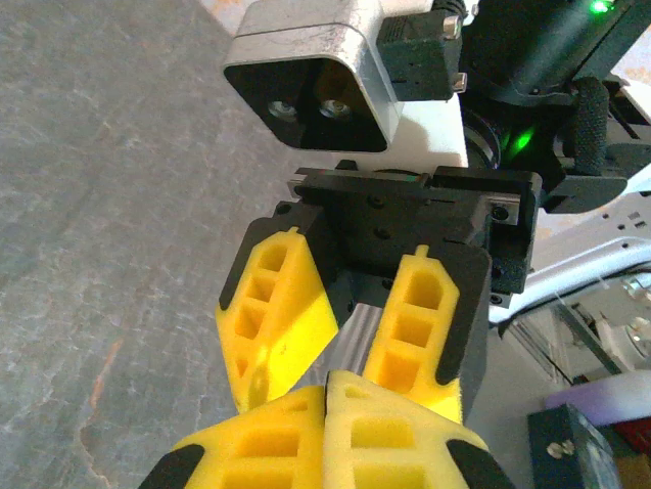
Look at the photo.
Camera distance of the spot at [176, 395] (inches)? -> 13.1
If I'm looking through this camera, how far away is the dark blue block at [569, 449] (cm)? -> 59.7
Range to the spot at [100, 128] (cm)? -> 41.6
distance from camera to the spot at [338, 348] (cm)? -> 49.1
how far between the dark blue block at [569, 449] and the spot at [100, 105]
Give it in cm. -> 77.8
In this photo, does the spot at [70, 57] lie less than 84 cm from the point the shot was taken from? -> Yes.
